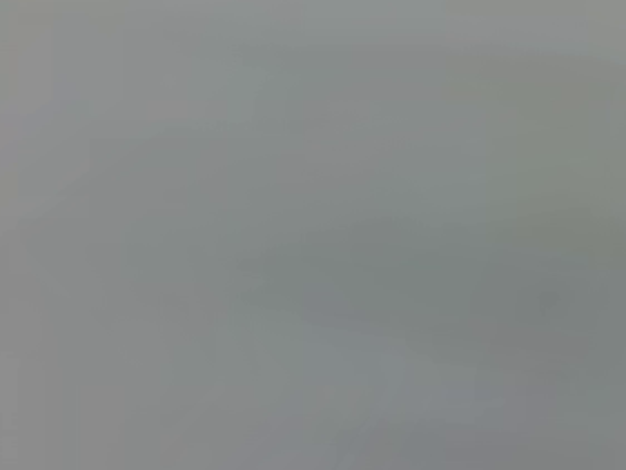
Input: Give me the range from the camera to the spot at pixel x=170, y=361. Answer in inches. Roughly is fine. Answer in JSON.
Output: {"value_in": 20}
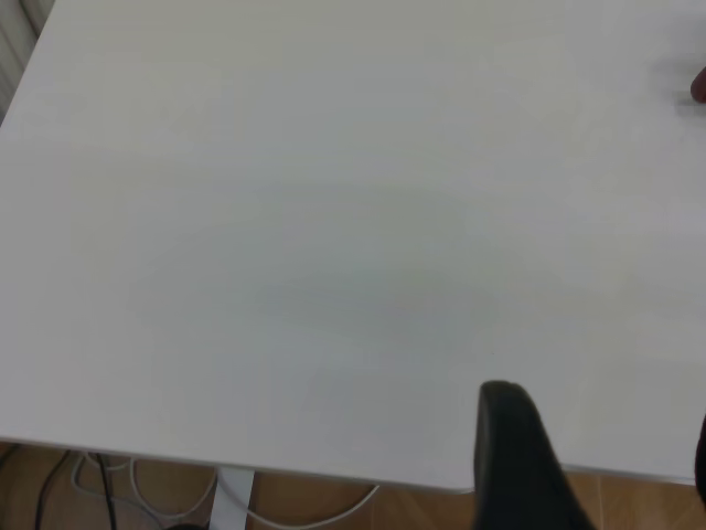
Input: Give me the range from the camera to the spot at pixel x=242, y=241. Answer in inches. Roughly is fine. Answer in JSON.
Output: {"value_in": 21}
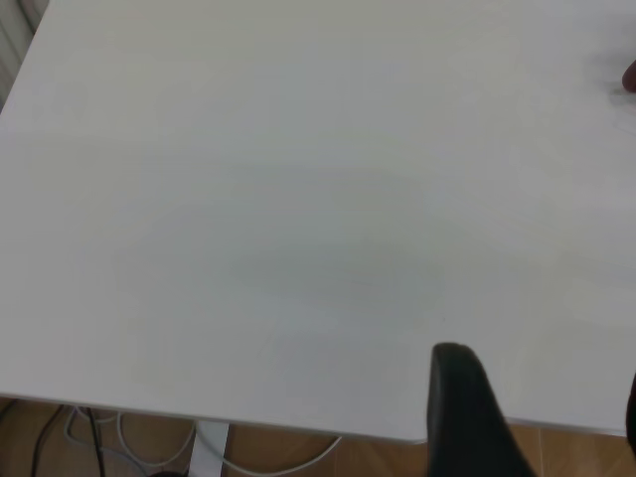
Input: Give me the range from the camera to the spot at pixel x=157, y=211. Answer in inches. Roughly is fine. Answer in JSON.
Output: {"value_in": 21}
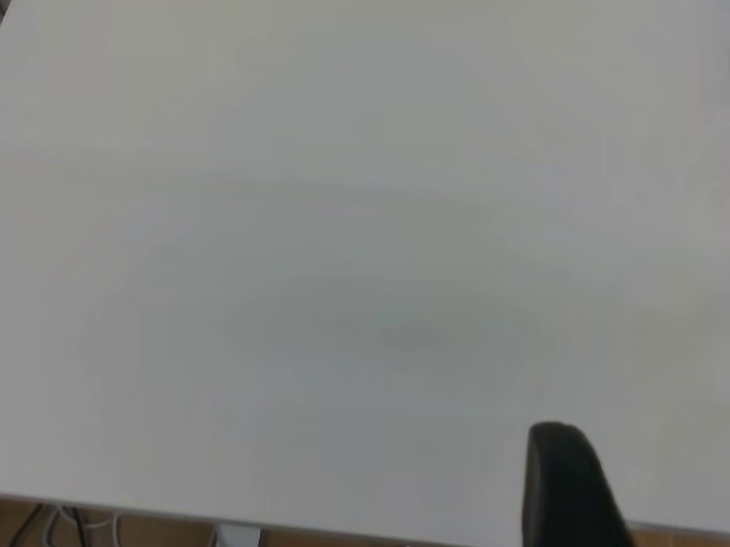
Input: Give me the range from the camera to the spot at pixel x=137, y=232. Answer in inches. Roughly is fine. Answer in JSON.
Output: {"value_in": 21}
